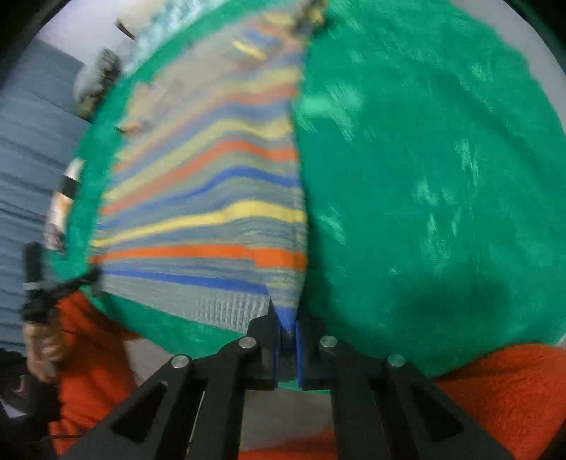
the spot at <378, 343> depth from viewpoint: 12.5 centimeters
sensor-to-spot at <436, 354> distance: 10.8 centimeters
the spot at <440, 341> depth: 10.8 centimeters
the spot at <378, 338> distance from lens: 12.6 centimeters
